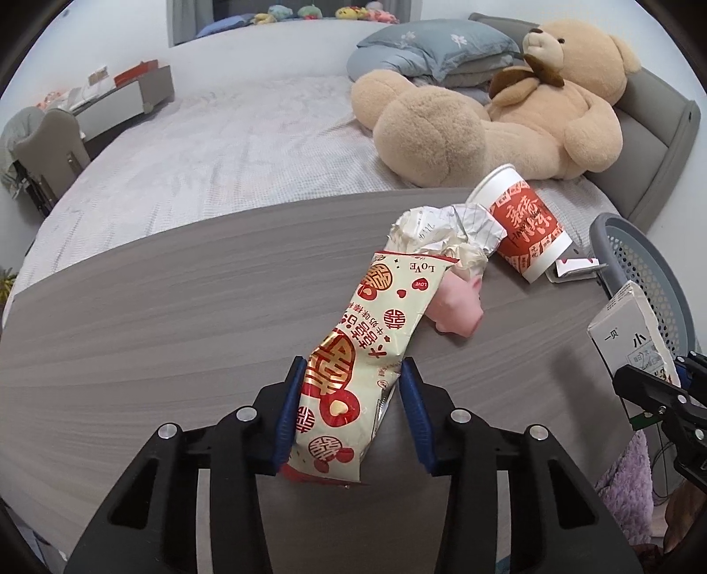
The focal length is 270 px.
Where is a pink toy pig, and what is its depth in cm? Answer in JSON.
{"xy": [455, 309], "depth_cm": 14.4}
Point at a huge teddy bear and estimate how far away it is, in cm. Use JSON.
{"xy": [551, 122], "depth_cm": 46.8}
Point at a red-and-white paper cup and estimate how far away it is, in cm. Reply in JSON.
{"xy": [536, 239], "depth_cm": 16.2}
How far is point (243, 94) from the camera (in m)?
0.915
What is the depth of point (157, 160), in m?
0.512
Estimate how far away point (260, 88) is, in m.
0.979
